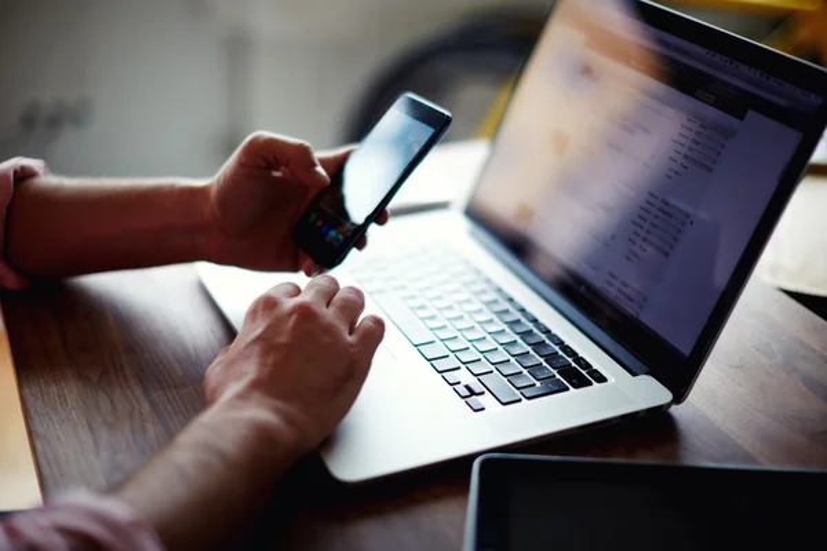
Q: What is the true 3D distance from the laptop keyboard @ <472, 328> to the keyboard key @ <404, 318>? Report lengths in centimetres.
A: 5.9 cm.
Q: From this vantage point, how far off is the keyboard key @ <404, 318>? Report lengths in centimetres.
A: 101.0 cm.
